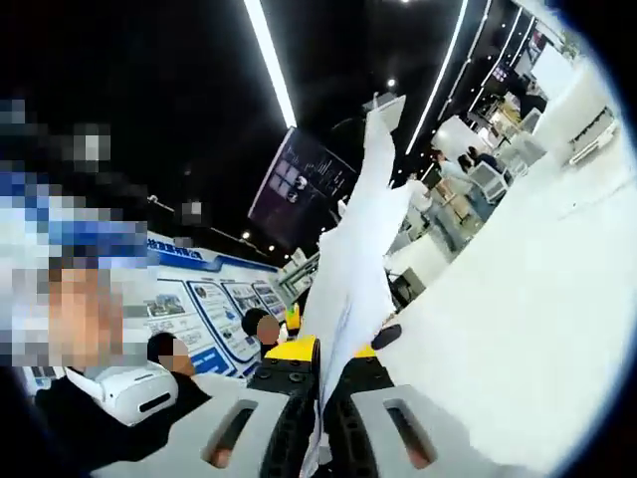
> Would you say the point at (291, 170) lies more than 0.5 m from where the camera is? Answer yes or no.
yes
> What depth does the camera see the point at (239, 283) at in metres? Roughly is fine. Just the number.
3.2
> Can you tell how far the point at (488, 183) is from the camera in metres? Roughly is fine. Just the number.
2.2
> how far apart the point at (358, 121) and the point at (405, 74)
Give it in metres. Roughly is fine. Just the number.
1.3
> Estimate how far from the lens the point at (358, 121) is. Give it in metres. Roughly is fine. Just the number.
3.0
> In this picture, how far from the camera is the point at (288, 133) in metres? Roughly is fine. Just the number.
0.8
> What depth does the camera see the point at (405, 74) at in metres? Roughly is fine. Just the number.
2.5
